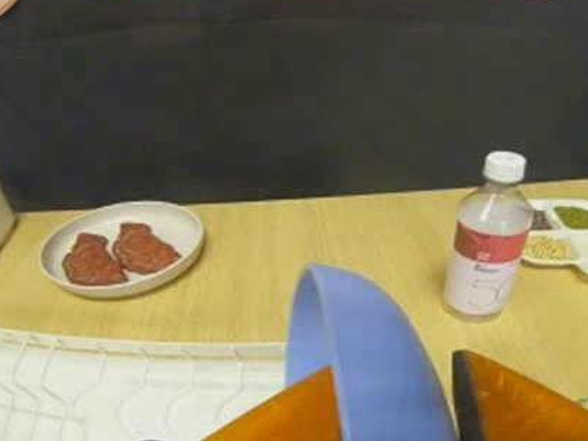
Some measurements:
Which is nearer in depth, the bare table near column 328, row 236 or pixel column 395, row 181?
Answer: the bare table near column 328, row 236
Could you estimate how far the white dish rack near column 38, row 407 is from the camera?
Answer: 317 mm
Where along the depth axis is pixel column 580, row 313, counting from the camera?
Answer: 383 mm
Does the gap between the lens and pixel column 12, row 255 exceed 900 mm?
Answer: no
How far is pixel column 491, row 207 from where the picture was taken?
Answer: 333 mm
Give the range difference of pixel column 87, row 200 relative to pixel column 548, row 106.
Answer: 89 mm
Guess how far pixel column 240, row 104 is from the lens.
Answer: 597 mm
